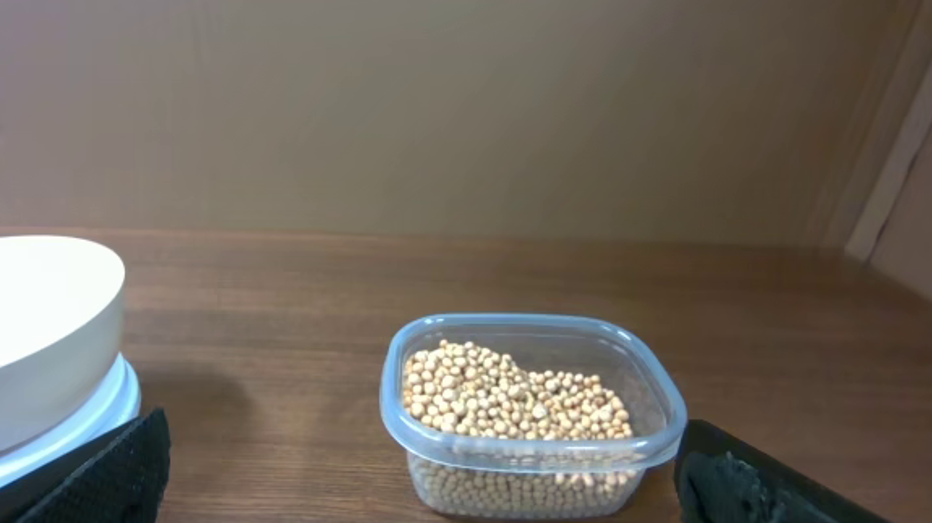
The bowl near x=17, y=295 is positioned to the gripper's left.
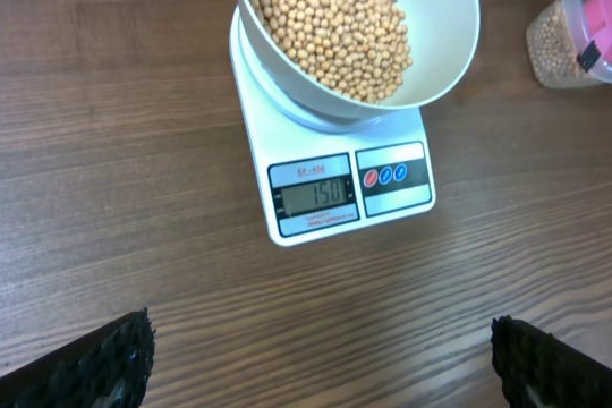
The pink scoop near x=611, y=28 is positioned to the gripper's right.
